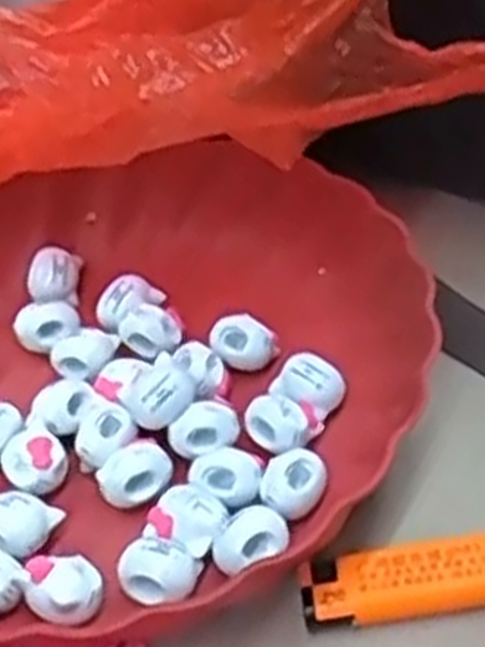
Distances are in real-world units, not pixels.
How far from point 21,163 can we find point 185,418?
0.418 feet

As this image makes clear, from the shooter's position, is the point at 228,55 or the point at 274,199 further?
the point at 274,199

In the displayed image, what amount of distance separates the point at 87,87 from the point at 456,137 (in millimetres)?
188

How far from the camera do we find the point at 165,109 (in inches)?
16.18

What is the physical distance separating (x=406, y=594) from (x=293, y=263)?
166 mm

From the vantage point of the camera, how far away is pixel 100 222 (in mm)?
519

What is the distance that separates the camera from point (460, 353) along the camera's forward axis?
453 mm

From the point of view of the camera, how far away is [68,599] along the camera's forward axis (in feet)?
1.210

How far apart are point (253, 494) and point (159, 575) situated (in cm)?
4.5

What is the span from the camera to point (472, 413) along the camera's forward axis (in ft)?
1.432

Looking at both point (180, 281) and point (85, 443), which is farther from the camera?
point (180, 281)

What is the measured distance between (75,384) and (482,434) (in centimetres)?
16.1

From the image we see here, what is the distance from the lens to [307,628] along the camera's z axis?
363 mm

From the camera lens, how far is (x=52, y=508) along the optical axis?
1.316ft

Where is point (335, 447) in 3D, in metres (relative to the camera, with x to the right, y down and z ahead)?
(0.036, 0.047, 0.421)

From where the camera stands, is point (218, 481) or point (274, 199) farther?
point (274, 199)

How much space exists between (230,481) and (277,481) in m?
0.018

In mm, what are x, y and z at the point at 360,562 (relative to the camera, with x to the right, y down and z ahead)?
(40, 80, 369)

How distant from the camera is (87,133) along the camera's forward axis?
427 millimetres

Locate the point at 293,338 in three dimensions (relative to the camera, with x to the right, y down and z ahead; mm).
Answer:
(22, 6, 468)

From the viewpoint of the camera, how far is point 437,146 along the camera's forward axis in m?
0.531
